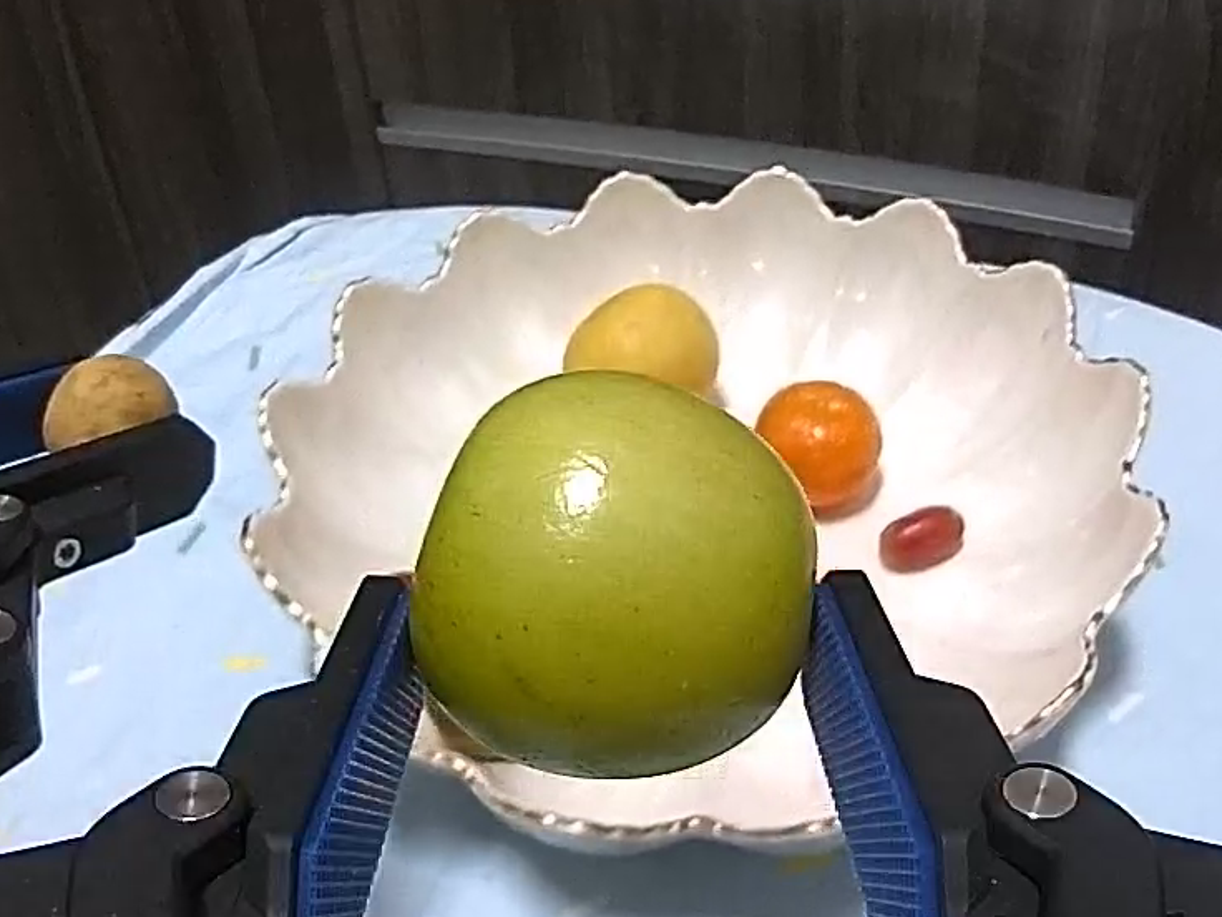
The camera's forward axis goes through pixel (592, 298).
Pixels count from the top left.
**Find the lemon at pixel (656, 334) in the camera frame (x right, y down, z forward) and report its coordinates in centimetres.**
1.6, 0.2, 35.7

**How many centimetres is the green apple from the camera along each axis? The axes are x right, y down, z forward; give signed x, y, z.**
0.1, 2.1, 9.7

